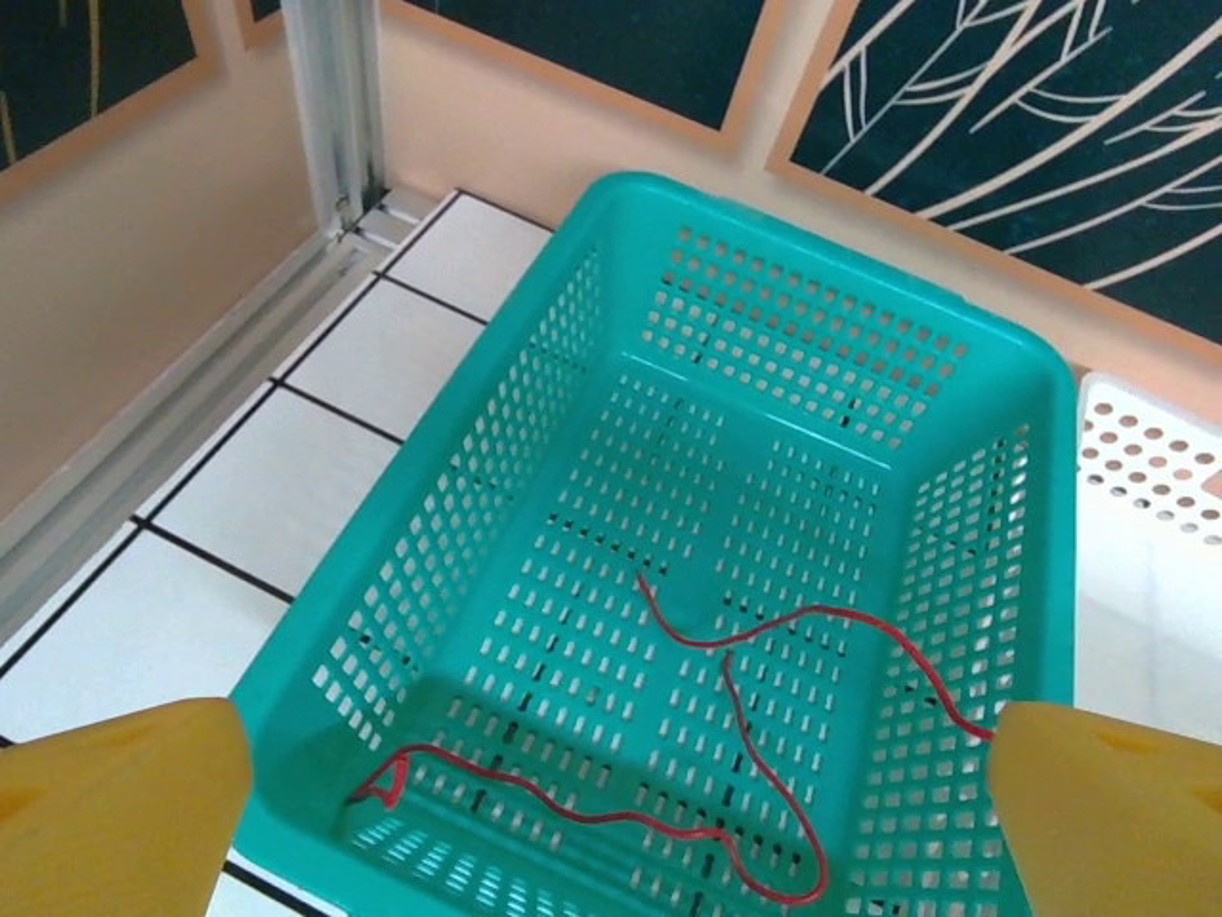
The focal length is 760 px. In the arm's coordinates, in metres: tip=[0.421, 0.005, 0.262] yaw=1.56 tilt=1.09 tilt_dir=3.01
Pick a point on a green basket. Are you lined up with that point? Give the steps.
Green basket: pixel (631, 191)
Spot straight below the gripper: (489, 893)
Error right in the image: about 0.041 m
Error up in the image: about 0.313 m
Image right, in the arm's axes = (cos(yaw), sin(yaw)) = (cos(1.56), sin(1.56)) = (0.011, 1.000)
Image up, in the arm's axes = (-sin(yaw), cos(yaw)) = (-1.000, 0.011)
Move = error right * image right + error up * image up = 0.041 * (0.011, 1.000) + 0.313 * (-1.000, 0.011) = (-0.313, 0.044) m
Goal = tip + move = (0.421, 0.005) + (-0.313, 0.044) = (0.108, 0.049) m
Distance to move = sqrt((-0.313)^2 + 0.044^2) = 0.316 m
Lined up (within 0.02 m)? 0.316 >= 0.02, so no
